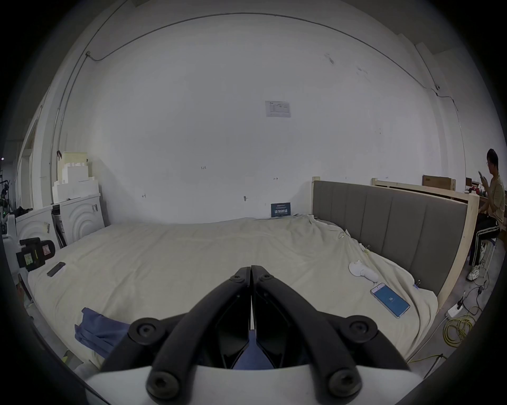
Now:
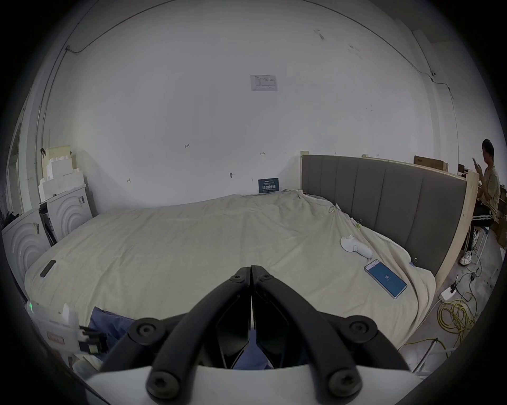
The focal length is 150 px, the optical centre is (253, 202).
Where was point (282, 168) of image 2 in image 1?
[294, 193]
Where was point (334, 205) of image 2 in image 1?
[344, 231]
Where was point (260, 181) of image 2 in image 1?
[272, 205]
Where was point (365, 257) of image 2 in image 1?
[371, 281]
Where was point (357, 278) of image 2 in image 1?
[363, 300]
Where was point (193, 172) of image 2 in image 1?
[208, 193]
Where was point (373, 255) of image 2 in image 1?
[379, 278]
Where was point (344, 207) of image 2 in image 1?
[353, 233]
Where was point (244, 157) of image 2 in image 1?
[258, 182]
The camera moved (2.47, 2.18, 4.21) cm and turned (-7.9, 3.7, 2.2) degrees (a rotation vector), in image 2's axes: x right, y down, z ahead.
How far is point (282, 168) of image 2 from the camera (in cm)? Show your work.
In image 1: (294, 193)
Lens distortion: small
Without the rotation = (294, 193) rotated by (7.9, -3.7, -2.2) degrees = (284, 171)
Disparity in y = 171 - 168 = 3 px, too small to triangulate
Depth by eye ≈ 127.4 cm
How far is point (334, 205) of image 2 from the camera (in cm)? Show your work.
In image 1: (344, 231)
Lens distortion: too large to triangulate
Depth by eye ≈ 76.4 cm
